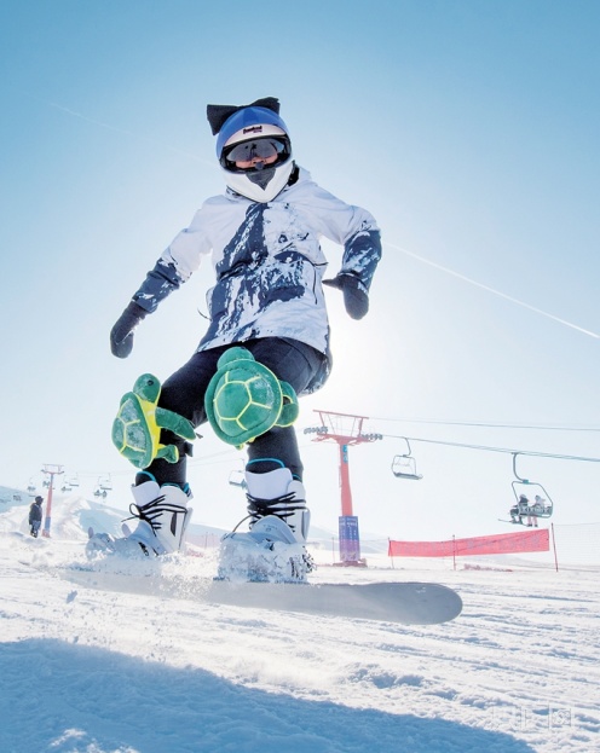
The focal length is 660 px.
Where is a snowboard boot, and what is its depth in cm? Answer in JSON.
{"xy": [270, 533], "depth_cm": 204.7}
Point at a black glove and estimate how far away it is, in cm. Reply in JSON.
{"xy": [126, 330], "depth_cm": 295.8}
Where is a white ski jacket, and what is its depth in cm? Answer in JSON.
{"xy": [266, 262], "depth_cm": 256.9}
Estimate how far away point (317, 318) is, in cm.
244.2
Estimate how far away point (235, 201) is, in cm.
283.6
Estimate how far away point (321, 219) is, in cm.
272.7
